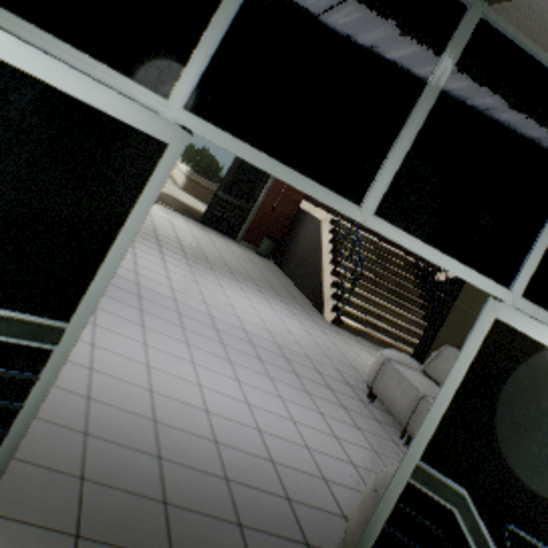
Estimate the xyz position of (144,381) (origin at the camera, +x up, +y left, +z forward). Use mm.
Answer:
(-832, 1005, 5578)

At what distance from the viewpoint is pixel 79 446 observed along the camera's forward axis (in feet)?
13.8

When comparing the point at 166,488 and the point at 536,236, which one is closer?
the point at 536,236

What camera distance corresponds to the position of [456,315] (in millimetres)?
8944

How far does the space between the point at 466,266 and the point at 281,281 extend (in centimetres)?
1086

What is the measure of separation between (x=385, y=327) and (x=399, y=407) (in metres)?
5.35

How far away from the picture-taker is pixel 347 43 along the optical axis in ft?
9.89

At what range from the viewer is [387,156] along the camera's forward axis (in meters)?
3.21

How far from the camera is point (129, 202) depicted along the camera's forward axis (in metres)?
2.98

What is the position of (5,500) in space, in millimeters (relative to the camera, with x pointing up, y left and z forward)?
(-1052, 1249, 3448)

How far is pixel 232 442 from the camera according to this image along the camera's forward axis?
5312mm

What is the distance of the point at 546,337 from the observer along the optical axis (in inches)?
137

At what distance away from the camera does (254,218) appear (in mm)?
16663

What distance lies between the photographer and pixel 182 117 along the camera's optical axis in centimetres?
293

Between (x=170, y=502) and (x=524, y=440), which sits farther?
(x=170, y=502)

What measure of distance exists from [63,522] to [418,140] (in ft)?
8.51

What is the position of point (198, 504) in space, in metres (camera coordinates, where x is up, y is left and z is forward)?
(-1.37, 0.42, 4.23)

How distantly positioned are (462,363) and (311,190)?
1.37 metres

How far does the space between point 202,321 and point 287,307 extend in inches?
149

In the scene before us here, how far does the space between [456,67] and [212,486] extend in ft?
10.1
